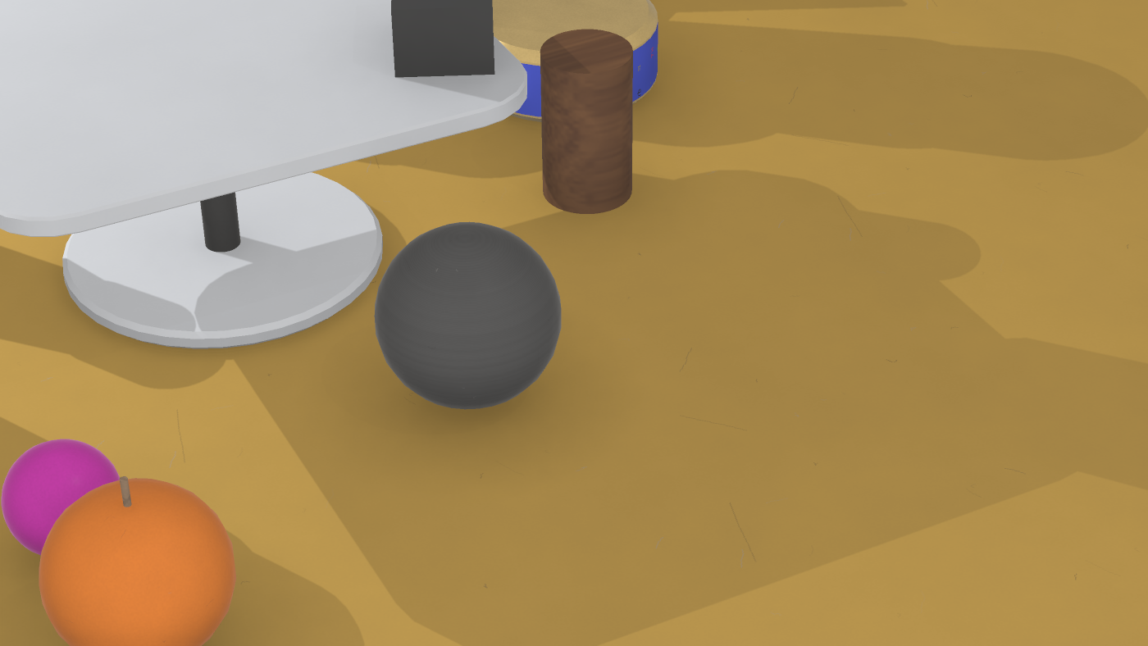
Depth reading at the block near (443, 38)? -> 85.4 centimetres
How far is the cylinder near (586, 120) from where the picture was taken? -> 93.5 centimetres
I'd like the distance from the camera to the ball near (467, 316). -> 81.0 centimetres
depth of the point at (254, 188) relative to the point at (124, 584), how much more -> 25.5 centimetres
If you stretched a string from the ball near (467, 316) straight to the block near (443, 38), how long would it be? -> 11.1 centimetres
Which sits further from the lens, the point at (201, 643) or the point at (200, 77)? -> the point at (200, 77)
